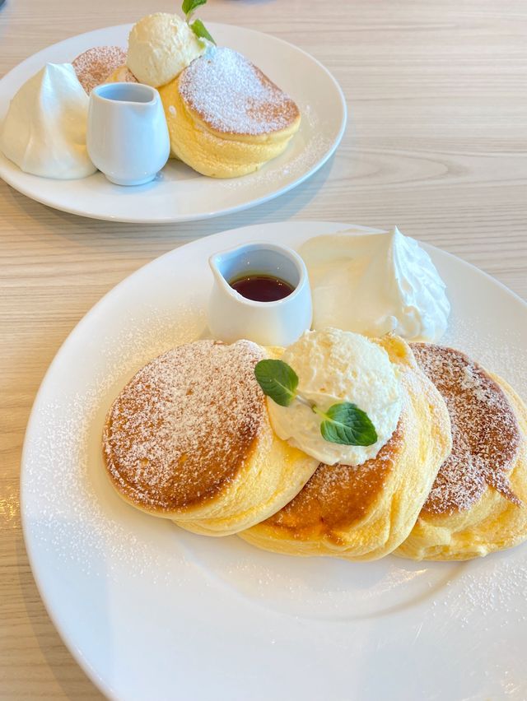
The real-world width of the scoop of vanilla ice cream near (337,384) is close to 6 cm.
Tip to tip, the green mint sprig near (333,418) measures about 6 cm.
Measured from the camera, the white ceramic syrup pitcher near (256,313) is 40 cm away.
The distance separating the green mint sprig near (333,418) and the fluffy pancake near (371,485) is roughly 4 cm.
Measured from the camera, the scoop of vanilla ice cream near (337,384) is 34 cm away.
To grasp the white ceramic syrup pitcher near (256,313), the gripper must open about 6 cm.
